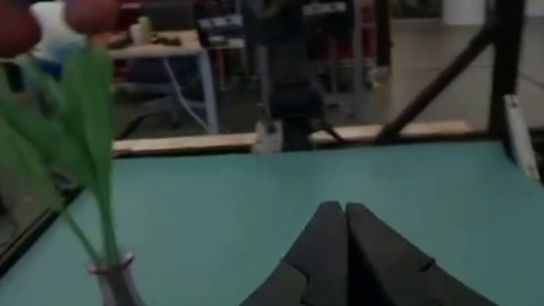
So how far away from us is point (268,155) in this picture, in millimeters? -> Roughly 858 millimeters
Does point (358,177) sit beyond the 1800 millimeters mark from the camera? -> No
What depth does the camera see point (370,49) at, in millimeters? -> Roughly 4349 millimeters
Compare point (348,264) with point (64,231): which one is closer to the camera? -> Point (348,264)
